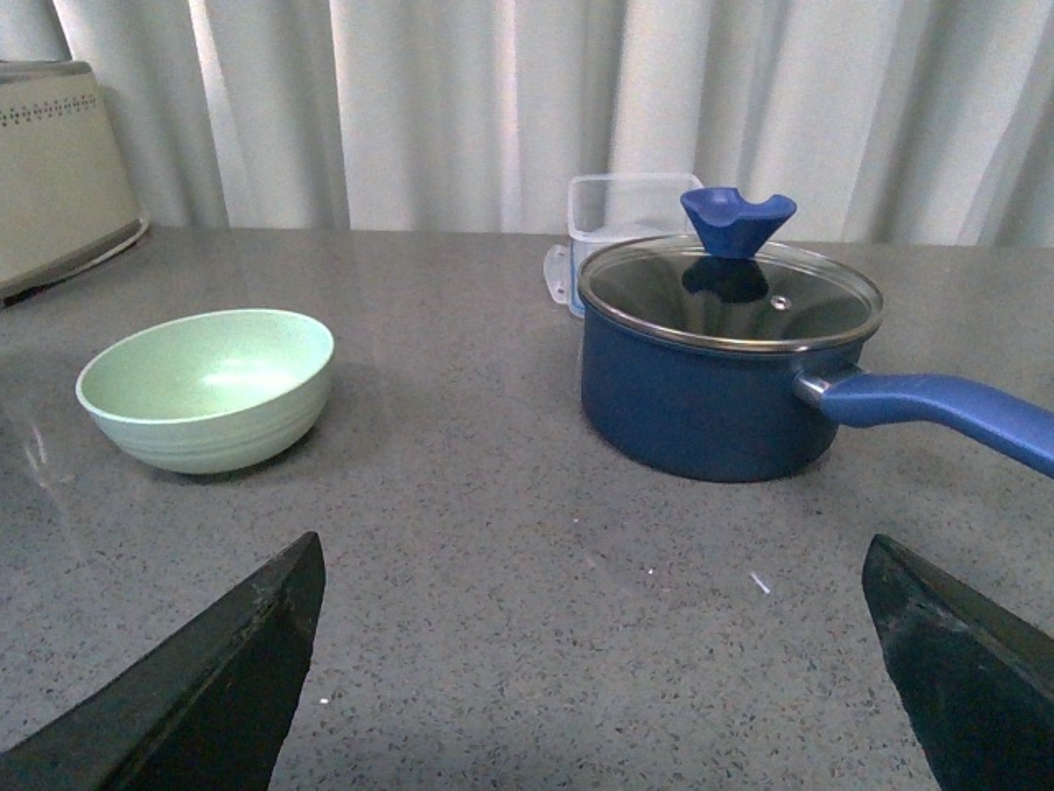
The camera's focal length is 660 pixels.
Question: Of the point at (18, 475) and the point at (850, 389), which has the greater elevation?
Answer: The point at (850, 389).

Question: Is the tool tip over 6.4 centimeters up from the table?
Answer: Yes.

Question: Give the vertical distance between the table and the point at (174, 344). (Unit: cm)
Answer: 4.7 centimeters.

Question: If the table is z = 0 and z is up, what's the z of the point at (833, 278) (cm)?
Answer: 9.3 centimeters.

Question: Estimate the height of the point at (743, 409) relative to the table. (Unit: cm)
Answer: 5.2 centimeters.

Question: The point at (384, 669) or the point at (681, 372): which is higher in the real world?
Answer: The point at (681, 372).

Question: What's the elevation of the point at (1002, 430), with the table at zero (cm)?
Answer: 9.3 centimeters.

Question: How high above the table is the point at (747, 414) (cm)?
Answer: 5.0 centimeters.

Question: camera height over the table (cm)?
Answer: 22.9 centimeters.

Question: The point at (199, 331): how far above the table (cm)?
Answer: 5.0 centimeters.

